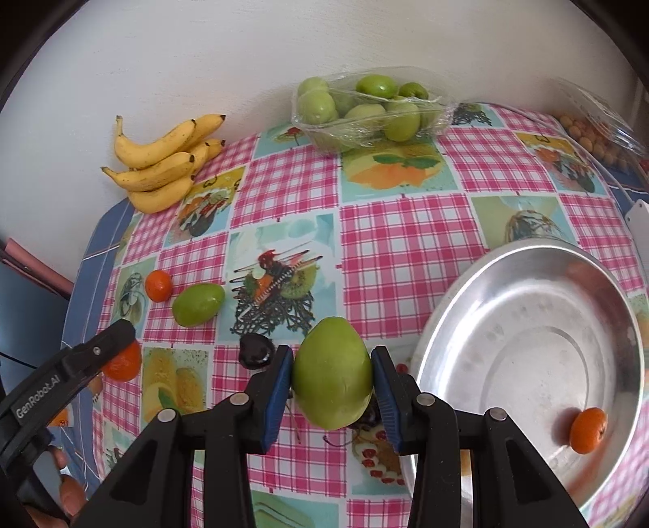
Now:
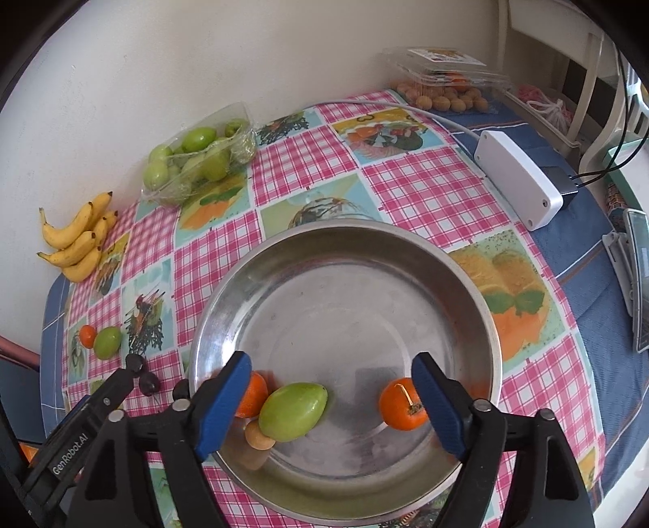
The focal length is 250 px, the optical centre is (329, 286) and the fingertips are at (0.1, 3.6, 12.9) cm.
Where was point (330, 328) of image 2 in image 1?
[545, 353]
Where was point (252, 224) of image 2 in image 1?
[463, 209]
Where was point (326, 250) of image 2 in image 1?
[551, 272]
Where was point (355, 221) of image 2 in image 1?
[581, 252]
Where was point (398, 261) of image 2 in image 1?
[599, 302]
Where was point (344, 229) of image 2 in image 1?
[575, 257]
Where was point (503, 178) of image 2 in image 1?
[644, 246]
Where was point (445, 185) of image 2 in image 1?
[613, 237]
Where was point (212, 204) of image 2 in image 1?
[398, 166]
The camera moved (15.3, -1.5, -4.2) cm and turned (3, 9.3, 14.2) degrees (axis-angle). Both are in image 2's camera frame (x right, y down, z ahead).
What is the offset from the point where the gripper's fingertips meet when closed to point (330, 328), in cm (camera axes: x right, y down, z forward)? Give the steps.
Same point in image 1: (545, 353)
Lens distortion: too large to triangulate
Estimated depth ~ 20.2 cm
Right of the camera = (x - centre x) * depth / focal length = (330 - 329) * 20.2 / 250 = 0.1 cm
Down from the camera = (y - centre y) * depth / focal length = (328 - 286) * 20.2 / 250 = 3.4 cm
Offset = (right, down, depth) - fingertips = (0.1, 3.4, 20.2) - (0.1, 3.6, 12.9) = (0.0, -0.2, 7.3) cm
If I closed now, would that point be between the fingertips? no
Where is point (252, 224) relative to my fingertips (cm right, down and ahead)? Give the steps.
Same point in image 1: (463, 209)
Lens distortion: too large to triangulate
Estimated depth ~ 25.9 cm
Right of the camera ~ -8.4 cm
Down from the camera ~ -6.8 cm
Offset = (right, down, depth) - fingertips = (-8.4, -6.8, 25.9) - (0.1, 3.6, 12.9) = (-8.5, -10.4, 13.0) cm
If I closed now, would that point be between the fingertips? no
